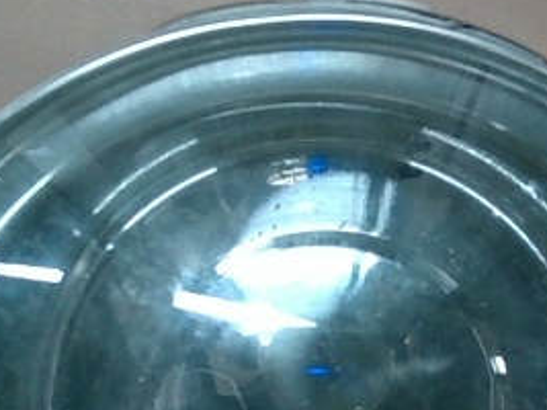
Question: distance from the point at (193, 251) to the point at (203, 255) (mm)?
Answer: 3

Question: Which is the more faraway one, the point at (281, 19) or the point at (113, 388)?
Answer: point at (113, 388)

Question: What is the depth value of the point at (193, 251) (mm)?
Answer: 205

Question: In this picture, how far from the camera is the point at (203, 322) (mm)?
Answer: 206

